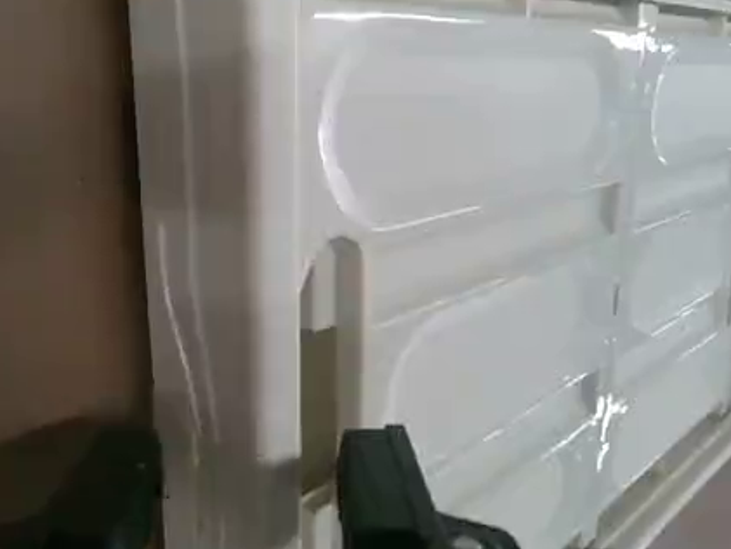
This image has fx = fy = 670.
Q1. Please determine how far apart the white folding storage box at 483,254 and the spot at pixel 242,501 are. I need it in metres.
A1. 0.113 m.

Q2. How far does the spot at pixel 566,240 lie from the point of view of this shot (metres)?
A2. 0.262 m.

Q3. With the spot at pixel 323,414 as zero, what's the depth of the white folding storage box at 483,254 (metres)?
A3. 0.037 m.

